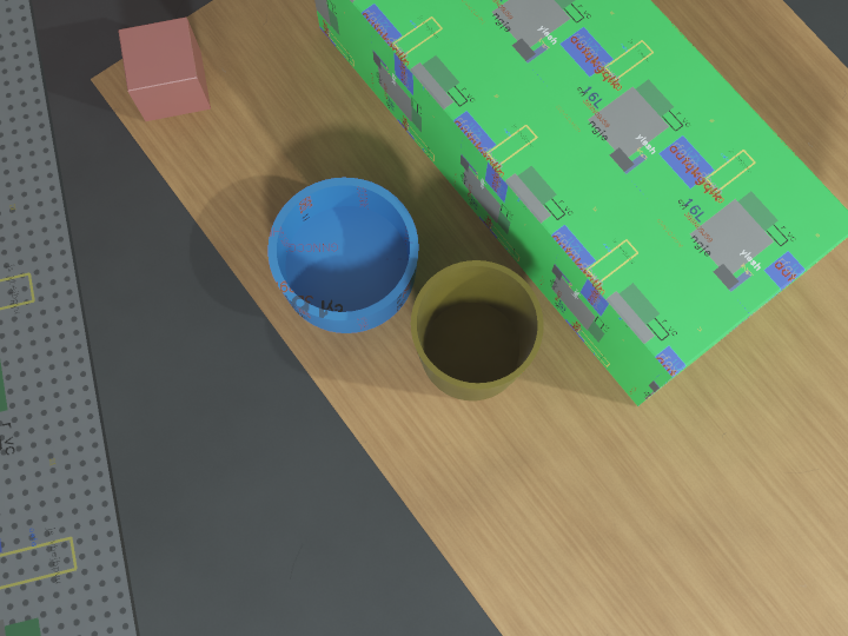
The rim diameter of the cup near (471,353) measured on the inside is 5.2 centimeters.
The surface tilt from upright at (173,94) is 0 degrees.
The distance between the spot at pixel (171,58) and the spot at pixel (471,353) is 20.0 centimeters.
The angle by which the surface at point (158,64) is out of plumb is 90 degrees.
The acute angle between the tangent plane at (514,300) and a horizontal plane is 85 degrees.
